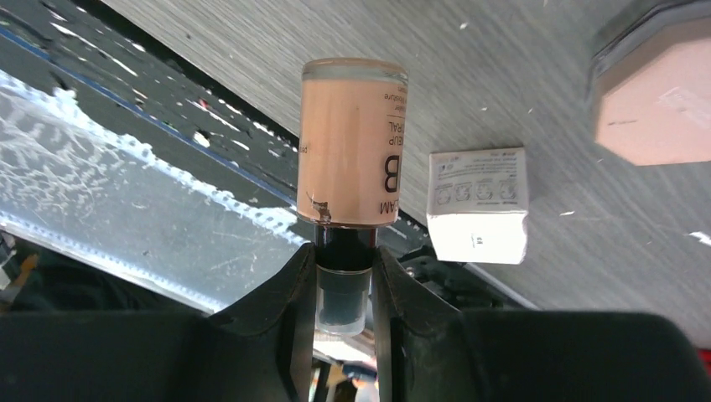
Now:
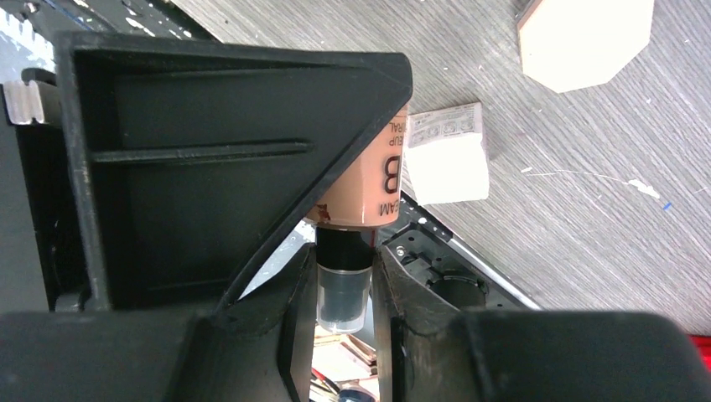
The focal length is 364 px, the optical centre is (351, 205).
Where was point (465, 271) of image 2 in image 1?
[480, 291]
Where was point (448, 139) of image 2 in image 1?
[485, 213]
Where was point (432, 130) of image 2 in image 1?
[461, 189]
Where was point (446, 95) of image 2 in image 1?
[481, 136]
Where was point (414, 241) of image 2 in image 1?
[426, 265]
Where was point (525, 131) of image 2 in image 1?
[574, 179]
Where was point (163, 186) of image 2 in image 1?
out of view
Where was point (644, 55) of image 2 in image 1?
out of view
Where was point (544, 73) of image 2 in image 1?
[624, 145]
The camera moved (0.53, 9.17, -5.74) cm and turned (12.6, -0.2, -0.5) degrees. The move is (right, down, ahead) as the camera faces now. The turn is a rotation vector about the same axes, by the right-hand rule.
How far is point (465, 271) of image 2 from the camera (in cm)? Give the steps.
In image 1: (480, 291)
Lens distortion: small
Corrected for the turn = (480, 291) rotated by (-12.6, 0.2, 0.5) degrees = (491, 383)
Parallax in y = 383 - 271 = 112 px
Pixels from centre = 383 - 205 = 178 px
Depth = (focal length * move down - pixels from centre * move ahead) / parallax = (364 * 9.17 - 178 * (-5.74)) / 112 = (3337.88 - (-1021.72)) / 112 = 4359.6 / 112 = 38.9 cm
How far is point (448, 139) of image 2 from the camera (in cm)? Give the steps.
In image 1: (485, 213)
Lens distortion: small
Corrected for the turn = (485, 213) rotated by (-12.6, 0.2, 0.5) degrees = (490, 296)
Parallax in y = 296 - 139 = 157 px
Pixels from centre = 296 - 205 = 91 px
Depth = (focal length * move down - pixels from centre * move ahead) / parallax = (364 * 9.17 - 91 * (-5.74)) / 157 = (3337.88 - (-522.34)) / 157 = 3860.22 / 157 = 24.6 cm
